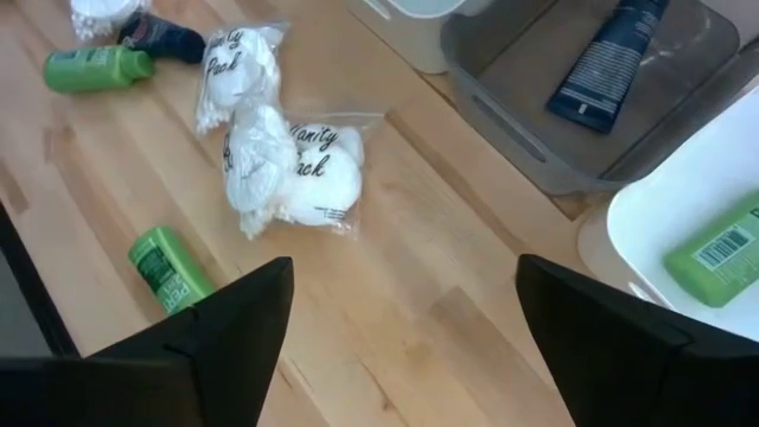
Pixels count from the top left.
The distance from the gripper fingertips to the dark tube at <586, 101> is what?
About 23.1cm straight-line.
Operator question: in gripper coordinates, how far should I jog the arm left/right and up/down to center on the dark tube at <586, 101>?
To line the gripper up with the dark tube at <586, 101> in its own frame, it should move 13.5cm to the right and 3.4cm up.
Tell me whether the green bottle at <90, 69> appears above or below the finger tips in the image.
In the image, the green bottle at <90, 69> is above the finger tips.
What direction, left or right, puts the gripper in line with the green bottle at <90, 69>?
Left for the green bottle at <90, 69>.
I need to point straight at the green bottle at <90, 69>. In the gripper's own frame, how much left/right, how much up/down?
It's 26.8cm to the left and 5.5cm up in the gripper's frame.
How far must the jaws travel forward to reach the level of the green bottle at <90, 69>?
26.9cm.
